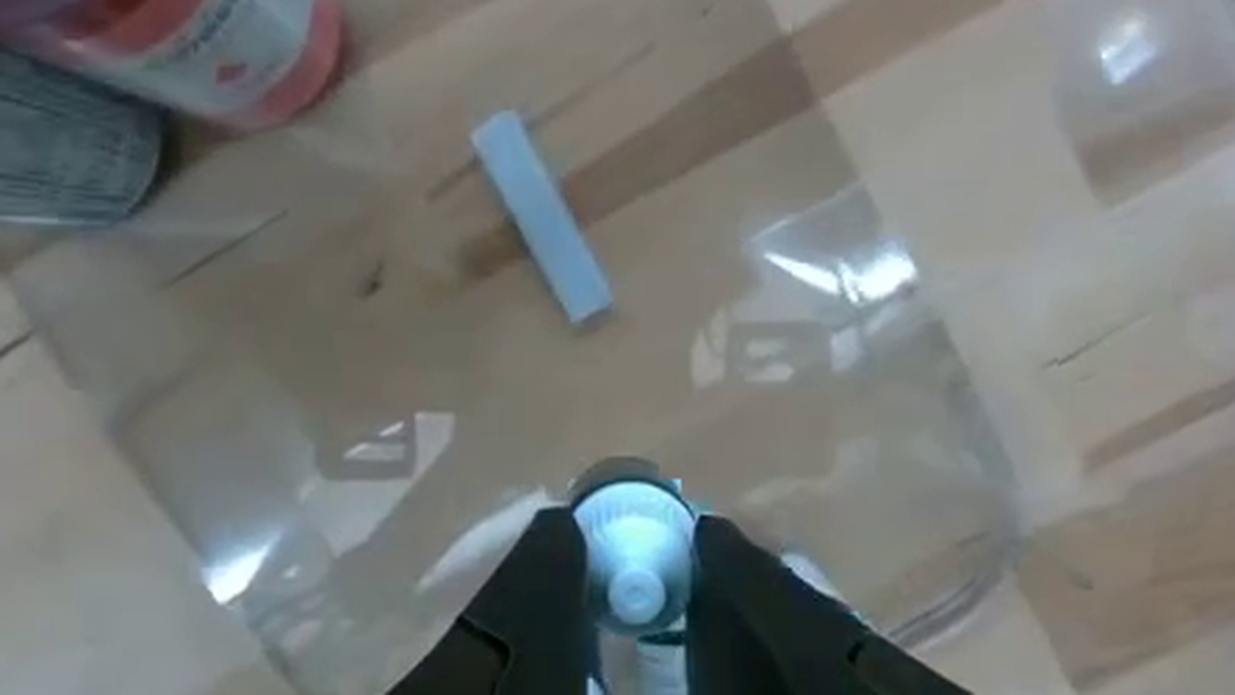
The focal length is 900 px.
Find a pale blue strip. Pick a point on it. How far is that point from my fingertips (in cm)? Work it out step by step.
Where the fingertips would meet: pixel (660, 565), depth ≈ 11.0 cm
Pale blue strip: pixel (541, 217), depth ≈ 17.0 cm
Forward = object depth - fingertip depth = 17.0 - 11.0 = 6.0 cm
Right of the fingertips ≈ -1.7 cm
Down from the fingertips ≈ -5.5 cm
Total distance = √(forward² + right² + down²) = √(6.0² + (-1.7)² + (-5.5)²) = 8.3 cm
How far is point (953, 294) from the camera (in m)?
0.17
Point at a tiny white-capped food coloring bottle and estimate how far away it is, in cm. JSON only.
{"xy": [635, 563], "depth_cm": 9.3}
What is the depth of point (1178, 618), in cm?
18.6
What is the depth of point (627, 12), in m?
0.17
